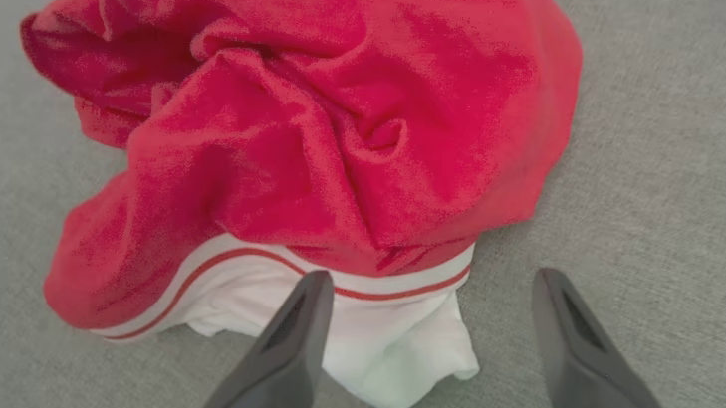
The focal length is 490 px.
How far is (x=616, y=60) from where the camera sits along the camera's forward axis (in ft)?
0.72

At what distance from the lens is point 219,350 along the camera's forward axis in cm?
19.7

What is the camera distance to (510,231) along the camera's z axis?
183 millimetres

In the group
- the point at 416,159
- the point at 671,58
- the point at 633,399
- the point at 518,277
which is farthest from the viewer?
the point at 671,58

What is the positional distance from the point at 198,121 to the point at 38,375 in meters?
0.14

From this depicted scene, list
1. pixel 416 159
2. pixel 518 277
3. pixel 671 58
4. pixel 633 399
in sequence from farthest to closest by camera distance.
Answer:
1. pixel 671 58
2. pixel 518 277
3. pixel 416 159
4. pixel 633 399

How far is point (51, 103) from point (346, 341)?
0.23 m

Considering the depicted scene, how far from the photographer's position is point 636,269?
0.17 metres

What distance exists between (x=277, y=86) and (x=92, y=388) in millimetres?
148

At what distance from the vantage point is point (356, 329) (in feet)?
0.52

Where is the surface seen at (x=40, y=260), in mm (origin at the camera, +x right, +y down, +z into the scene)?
(-147, 26, 242)

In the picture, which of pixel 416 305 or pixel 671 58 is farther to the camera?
pixel 671 58

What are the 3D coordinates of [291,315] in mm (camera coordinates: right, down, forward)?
(-13, 21, 95)

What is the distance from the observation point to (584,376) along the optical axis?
0.249 ft

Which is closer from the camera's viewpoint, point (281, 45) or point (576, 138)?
point (281, 45)

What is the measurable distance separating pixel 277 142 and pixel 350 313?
5.8cm

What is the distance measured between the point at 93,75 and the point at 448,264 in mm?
148

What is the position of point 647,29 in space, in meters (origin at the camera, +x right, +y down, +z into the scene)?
(0.140, -0.086, 0.227)

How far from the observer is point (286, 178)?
0.15m

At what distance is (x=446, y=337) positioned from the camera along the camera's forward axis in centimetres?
16.2

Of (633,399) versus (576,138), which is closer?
(633,399)

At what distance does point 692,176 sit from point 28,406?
0.28m

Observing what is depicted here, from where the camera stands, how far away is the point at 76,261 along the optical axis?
158 mm
